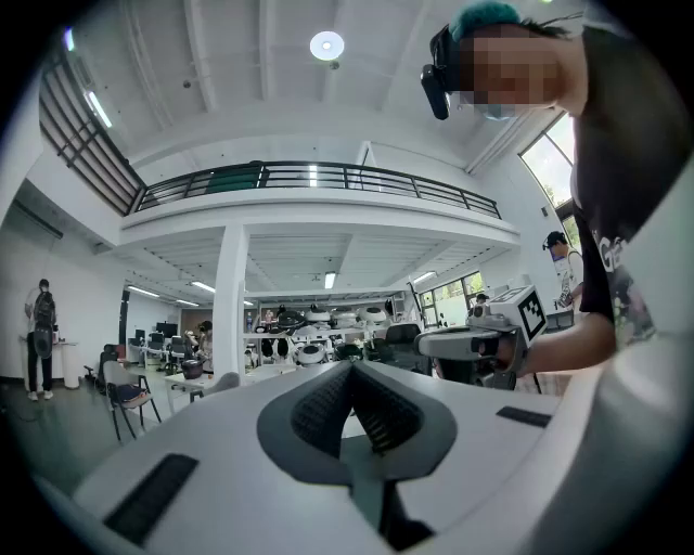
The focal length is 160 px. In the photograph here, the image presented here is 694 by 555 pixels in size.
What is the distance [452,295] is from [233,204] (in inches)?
254.74

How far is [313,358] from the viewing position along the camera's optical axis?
1.643 m

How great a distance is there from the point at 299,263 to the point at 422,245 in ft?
8.534

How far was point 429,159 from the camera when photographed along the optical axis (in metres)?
3.285

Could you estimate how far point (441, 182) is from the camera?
2.779m

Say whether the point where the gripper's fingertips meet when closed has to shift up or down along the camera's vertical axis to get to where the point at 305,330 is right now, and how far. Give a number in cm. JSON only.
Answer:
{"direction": "down", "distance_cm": 44.4}

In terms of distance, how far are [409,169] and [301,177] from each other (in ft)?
7.488

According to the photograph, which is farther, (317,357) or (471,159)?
(471,159)

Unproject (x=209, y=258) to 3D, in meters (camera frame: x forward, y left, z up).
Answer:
(2.628, 2.749, 0.412)

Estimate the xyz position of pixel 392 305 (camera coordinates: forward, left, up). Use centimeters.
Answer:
(242.8, -63.6, -39.1)

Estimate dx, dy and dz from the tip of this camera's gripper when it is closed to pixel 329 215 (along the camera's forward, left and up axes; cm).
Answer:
(173.5, 25.5, 81.2)

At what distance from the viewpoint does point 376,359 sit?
1.699 m

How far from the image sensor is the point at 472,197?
3.029 meters

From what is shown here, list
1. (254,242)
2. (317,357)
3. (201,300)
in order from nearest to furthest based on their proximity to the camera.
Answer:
(317,357) < (254,242) < (201,300)

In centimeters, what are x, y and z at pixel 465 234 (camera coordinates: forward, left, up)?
(228.2, -186.7, 72.6)

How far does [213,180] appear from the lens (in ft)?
6.245

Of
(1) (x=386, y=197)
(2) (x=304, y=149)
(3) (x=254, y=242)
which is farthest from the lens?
(2) (x=304, y=149)

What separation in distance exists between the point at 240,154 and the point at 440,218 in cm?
562.8

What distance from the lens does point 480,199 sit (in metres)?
3.112

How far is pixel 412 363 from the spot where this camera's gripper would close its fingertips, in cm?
150.4

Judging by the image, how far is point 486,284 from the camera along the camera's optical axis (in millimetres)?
3595

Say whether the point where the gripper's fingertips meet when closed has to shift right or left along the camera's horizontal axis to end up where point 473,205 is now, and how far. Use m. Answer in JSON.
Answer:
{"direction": "right", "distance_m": 2.624}

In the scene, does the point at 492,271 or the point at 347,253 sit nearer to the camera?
the point at 347,253

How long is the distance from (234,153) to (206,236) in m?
4.030

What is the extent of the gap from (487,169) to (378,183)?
3.493 meters

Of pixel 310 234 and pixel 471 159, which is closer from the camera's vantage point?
pixel 310 234

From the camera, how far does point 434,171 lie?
3.178 metres
